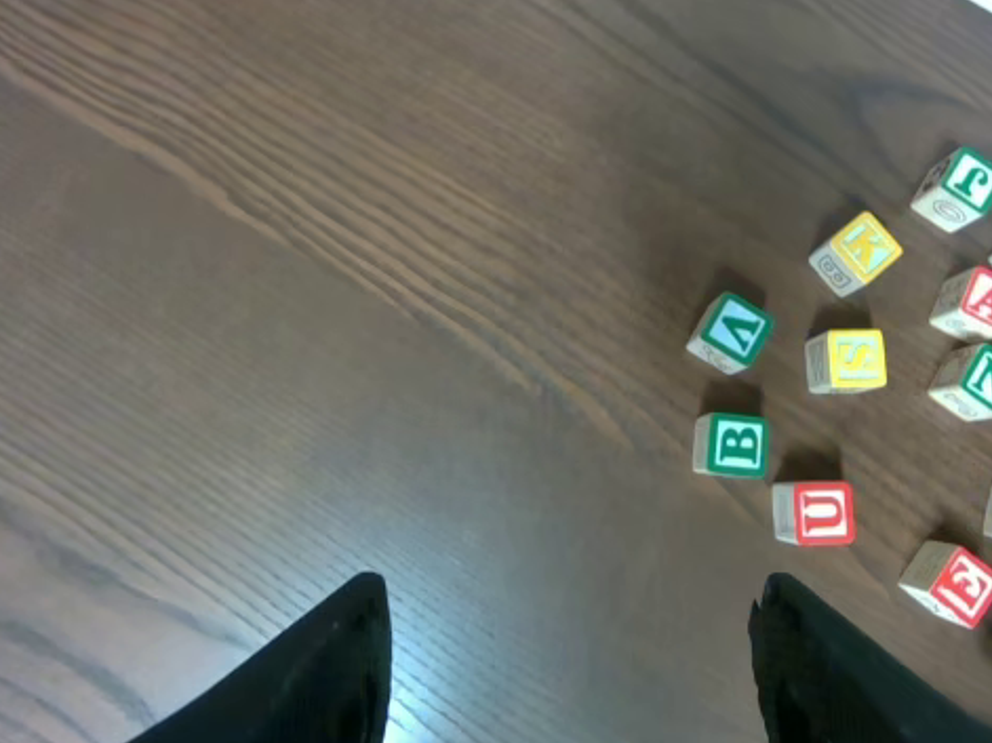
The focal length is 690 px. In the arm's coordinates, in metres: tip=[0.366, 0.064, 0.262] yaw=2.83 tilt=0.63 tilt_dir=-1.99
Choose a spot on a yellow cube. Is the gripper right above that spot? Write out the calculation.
Yellow cube: at (845, 352)
Going straight down, the gripper lands at: (520, 521)
Gap right in the picture ~ 0.165 m
Gap up in the picture ~ 0.089 m
Picture right, in the arm's axes = (cos(yaw), sin(yaw)) = (cos(2.83), sin(2.83)) = (-0.952, 0.307)
Picture up, in the arm's axes = (-sin(yaw), cos(yaw)) = (-0.307, -0.952)
Move = gap right * picture right + gap up * picture up = 0.165 * (-0.952, 0.307) + 0.089 * (-0.307, -0.952) = (-0.184, -0.034) m
Target = tip + move = (0.366, 0.064) + (-0.184, -0.034) = (0.182, 0.030) m
Distance to move = sqrt((-0.184)**2 + (-0.034)**2) = 0.187 m
Lined up (within 0.02 m)? 0.187 >= 0.02, so no
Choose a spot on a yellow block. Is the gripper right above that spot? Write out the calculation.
Yellow block: at (868, 251)
Going straight down, the gripper lands at: (520, 521)
Gap right in the picture ~ 0.180 m
Gap up in the picture ~ 0.143 m
Picture right, in the arm's axes = (cos(yaw), sin(yaw)) = (cos(2.83), sin(2.83)) = (-0.952, 0.307)
Picture up, in the arm's axes = (-sin(yaw), cos(yaw)) = (-0.307, -0.952)
Move = gap right * picture right + gap up * picture up = 0.180 * (-0.952, 0.307) + 0.143 * (-0.307, -0.952) = (-0.215, -0.081) m
Target = tip + move = (0.366, 0.064) + (-0.215, -0.081) = (0.151, -0.017) m
Distance to move = sqrt((-0.215)**2 + (-0.081)**2) = 0.230 m
Lined up (within 0.02 m)? 0.230 >= 0.02, so no
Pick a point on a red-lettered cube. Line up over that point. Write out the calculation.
Red-lettered cube: at (811, 504)
Going straight down, the gripper lands at: (520, 521)
Gap right in the picture ~ 0.144 m
Gap up in the picture ~ 0.011 m
Picture right, in the arm's axes = (cos(yaw), sin(yaw)) = (cos(2.83), sin(2.83)) = (-0.952, 0.307)
Picture up, in the arm's axes = (-sin(yaw), cos(yaw)) = (-0.307, -0.952)
Move = gap right * picture right + gap up * picture up = 0.144 * (-0.952, 0.307) + 0.011 * (-0.307, -0.952) = (-0.140, 0.034) m
Target = tip + move = (0.366, 0.064) + (-0.140, 0.034) = (0.226, 0.098) m
Distance to move = sqrt((-0.140)**2 + 0.034**2) = 0.144 m
Lined up to begin with (within 0.02 m)? 0.144 >= 0.02, so no
